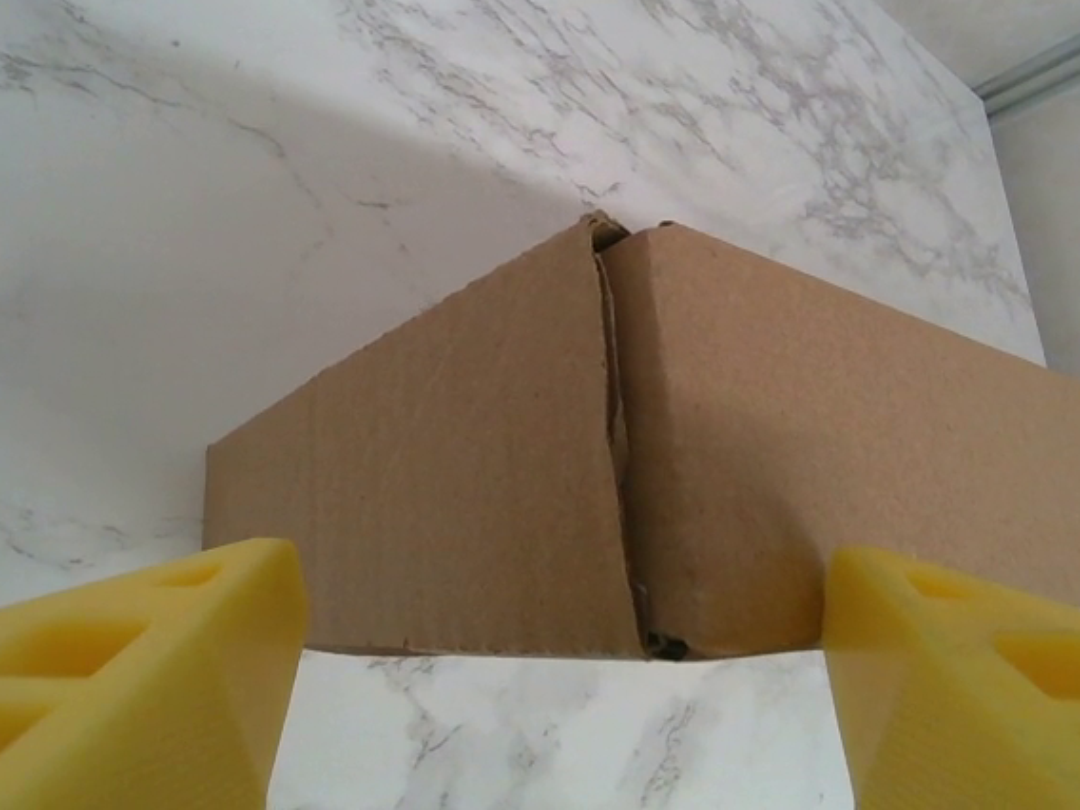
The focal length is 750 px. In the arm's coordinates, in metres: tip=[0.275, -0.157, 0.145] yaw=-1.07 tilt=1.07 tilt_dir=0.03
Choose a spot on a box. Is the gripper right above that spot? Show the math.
Box: at (748, 432)
Where the gripper would land: (562, 582)
Error right in the image: about 0.013 m
Error up in the image: about 0.018 m
Image right, in the arm's axes = (cos(yaw), sin(yaw)) = (cos(-1.07), sin(-1.07)) = (0.480, -0.877)
Image up, in the arm's axes = (-sin(yaw), cos(yaw)) = (0.877, 0.480)
Move = error right * image right + error up * image up = 0.013 * (0.480, -0.877) + 0.018 * (0.877, 0.480) = (0.022, -0.003) m
Target = tip + move = (0.275, -0.157) + (0.022, -0.003) = (0.297, -0.160) m
Distance to move = sqrt(0.022^2 + (-0.003)^2) = 0.022 m
Lined up (within 0.02 m)? 0.022 >= 0.02, so no
